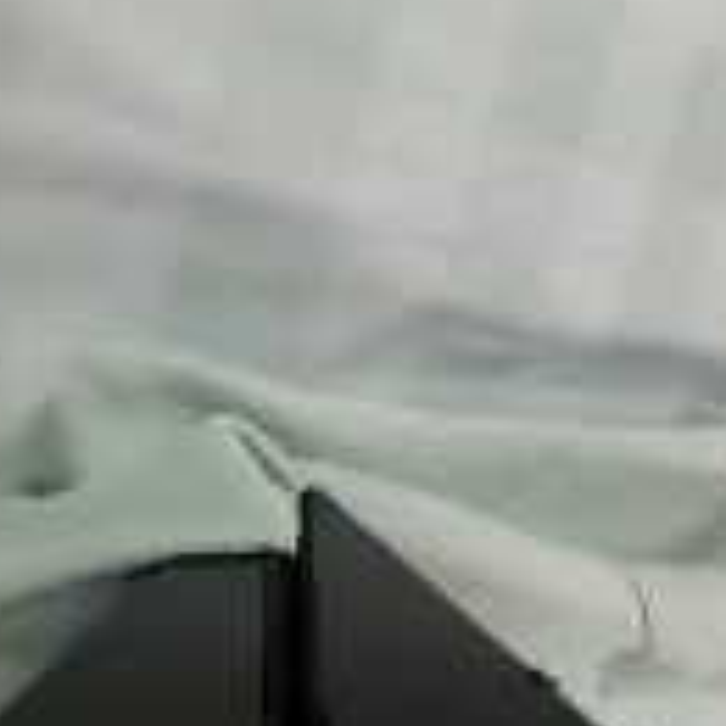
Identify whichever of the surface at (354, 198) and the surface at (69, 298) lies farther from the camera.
The surface at (354, 198) lies farther out.
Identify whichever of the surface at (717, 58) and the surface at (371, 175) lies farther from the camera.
The surface at (717, 58) lies farther out.
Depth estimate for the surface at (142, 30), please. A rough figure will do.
The surface at (142, 30) sits about 21 centimeters away.
